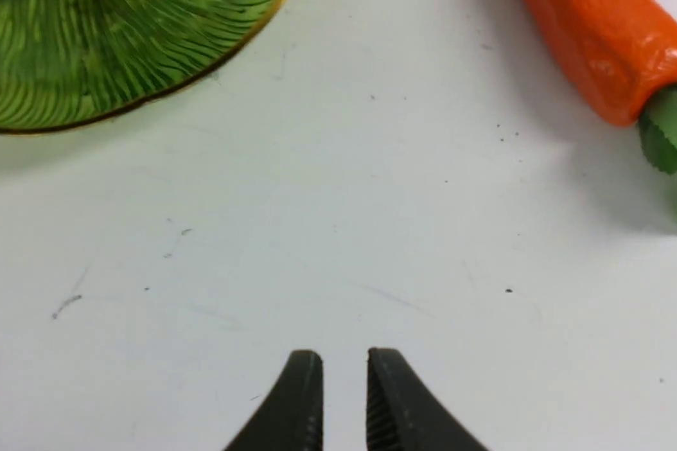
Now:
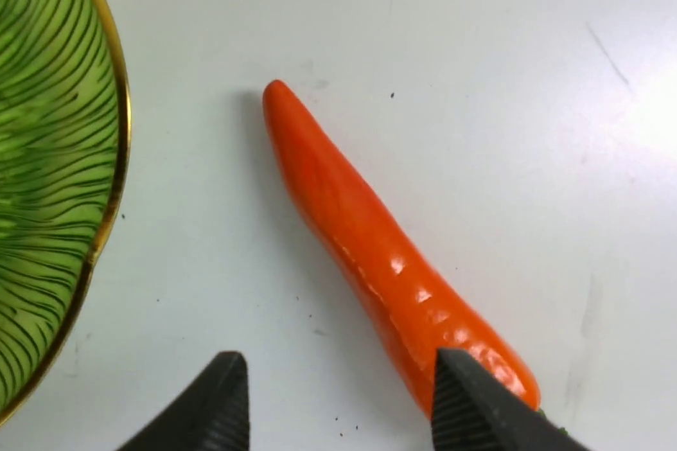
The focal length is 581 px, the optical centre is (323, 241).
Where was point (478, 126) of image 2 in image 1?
out of view
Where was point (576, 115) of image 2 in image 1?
out of view
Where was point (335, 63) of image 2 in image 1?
out of view
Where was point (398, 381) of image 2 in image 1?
[560, 93]
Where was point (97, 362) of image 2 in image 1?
[297, 66]
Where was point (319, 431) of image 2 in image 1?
[484, 136]
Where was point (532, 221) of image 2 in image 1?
out of view
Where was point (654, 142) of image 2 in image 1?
out of view
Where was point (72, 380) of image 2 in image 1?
[277, 81]
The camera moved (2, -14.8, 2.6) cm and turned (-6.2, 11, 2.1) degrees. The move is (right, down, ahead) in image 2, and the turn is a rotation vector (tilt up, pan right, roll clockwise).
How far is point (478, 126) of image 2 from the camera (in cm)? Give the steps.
Match in image 1: out of view, so can't triangulate
Estimated depth ~ 22.4 cm
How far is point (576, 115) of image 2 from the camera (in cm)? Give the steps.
Match in image 1: out of view, so can't triangulate
Estimated depth ~ 22.8 cm
